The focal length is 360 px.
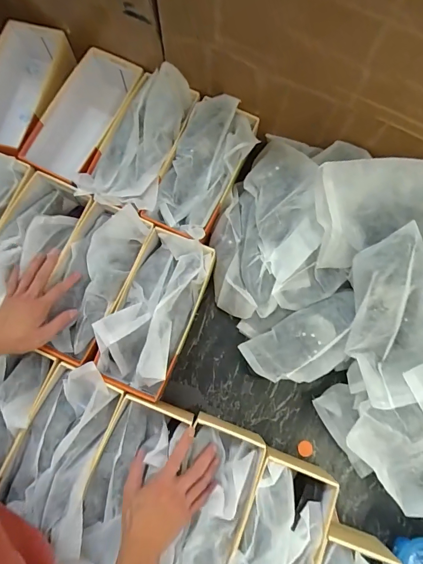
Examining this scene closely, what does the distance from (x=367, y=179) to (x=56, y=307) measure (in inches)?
21.74

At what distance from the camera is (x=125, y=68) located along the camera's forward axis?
2.484ft

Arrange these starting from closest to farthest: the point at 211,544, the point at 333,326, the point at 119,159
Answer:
1. the point at 211,544
2. the point at 333,326
3. the point at 119,159

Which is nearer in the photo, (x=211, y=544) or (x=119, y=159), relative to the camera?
(x=211, y=544)

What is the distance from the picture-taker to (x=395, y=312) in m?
0.570

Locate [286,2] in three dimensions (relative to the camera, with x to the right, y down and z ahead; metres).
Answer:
(0.095, -0.353, 0.456)

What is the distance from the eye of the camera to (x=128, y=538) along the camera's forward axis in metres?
0.498

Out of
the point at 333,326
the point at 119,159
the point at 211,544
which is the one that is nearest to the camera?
the point at 211,544

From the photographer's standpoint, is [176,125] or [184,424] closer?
[184,424]

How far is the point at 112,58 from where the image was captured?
0.754 metres

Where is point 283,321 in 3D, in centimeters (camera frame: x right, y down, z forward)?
(13.3, 7.3, 66.7)

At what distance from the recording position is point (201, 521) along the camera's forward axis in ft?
1.787

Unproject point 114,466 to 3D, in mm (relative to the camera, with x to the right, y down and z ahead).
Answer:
(-154, 292, 572)

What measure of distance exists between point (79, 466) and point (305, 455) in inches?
15.37

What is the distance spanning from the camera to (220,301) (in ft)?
2.230

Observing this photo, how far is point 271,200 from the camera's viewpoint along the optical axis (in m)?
0.636

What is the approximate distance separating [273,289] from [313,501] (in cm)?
34.8

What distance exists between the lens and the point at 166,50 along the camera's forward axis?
64.2 cm

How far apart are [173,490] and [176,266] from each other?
353mm

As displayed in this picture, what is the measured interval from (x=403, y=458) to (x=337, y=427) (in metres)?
0.109

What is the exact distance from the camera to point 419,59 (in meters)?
0.455

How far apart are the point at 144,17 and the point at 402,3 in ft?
1.334

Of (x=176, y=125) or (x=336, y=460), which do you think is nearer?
(x=336, y=460)
